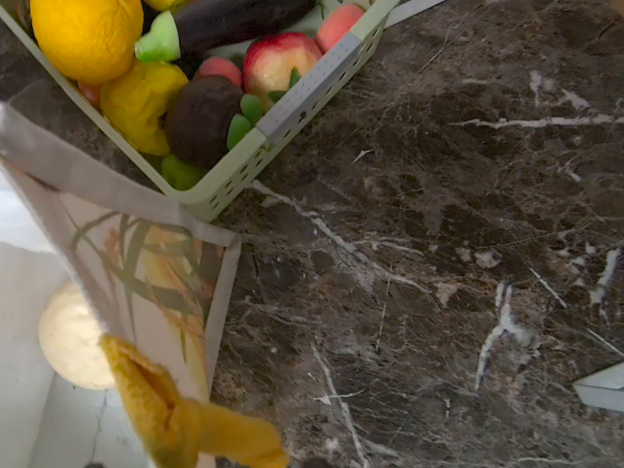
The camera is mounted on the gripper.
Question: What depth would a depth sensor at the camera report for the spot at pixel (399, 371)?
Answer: Roughly 302 millimeters

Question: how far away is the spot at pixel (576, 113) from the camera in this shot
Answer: Roughly 358 millimeters

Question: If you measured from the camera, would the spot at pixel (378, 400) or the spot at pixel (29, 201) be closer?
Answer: The spot at pixel (29, 201)

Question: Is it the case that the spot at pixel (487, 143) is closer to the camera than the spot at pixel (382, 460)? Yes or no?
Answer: No

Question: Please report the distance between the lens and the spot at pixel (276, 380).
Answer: Roughly 292 millimeters

